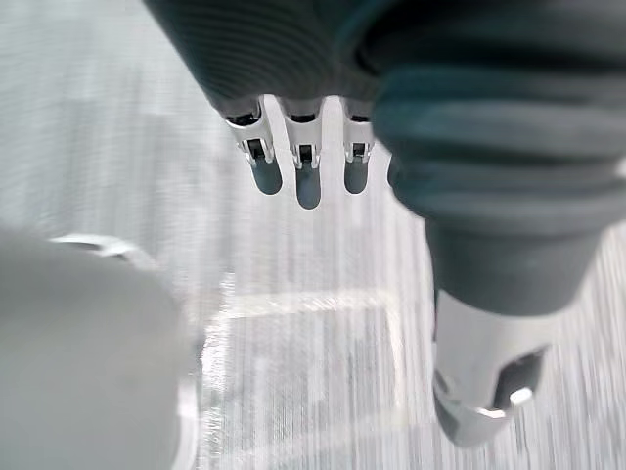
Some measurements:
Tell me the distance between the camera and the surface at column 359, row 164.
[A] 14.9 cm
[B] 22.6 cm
A
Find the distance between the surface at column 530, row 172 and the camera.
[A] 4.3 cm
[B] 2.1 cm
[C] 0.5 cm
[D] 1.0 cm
A
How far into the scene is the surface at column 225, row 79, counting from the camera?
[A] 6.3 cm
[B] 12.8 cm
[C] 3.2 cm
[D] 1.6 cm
A
